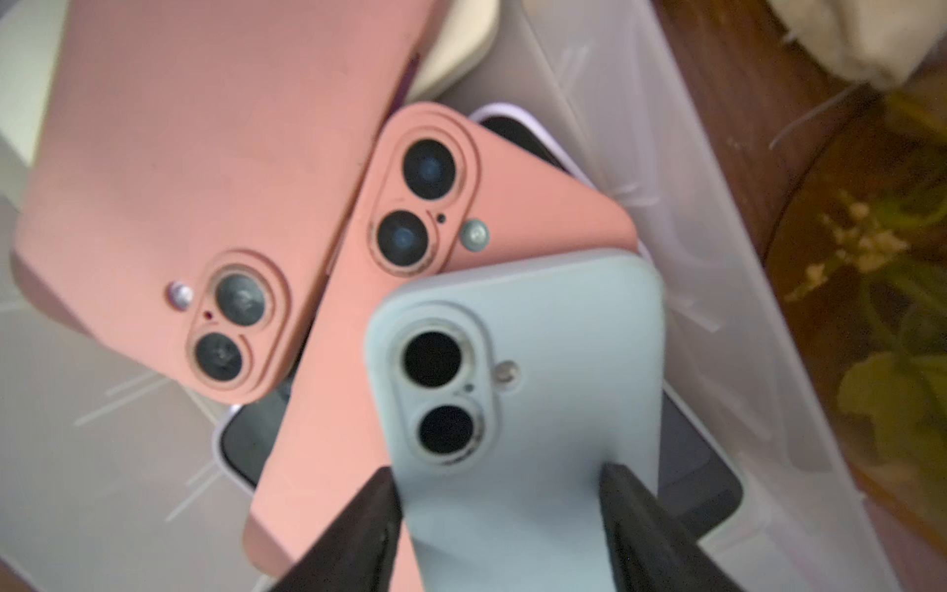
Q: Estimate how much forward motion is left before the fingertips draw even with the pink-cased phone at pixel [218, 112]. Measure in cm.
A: 3.9 cm
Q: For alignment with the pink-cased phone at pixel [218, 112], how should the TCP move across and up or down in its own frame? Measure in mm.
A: left 73 mm, up 90 mm
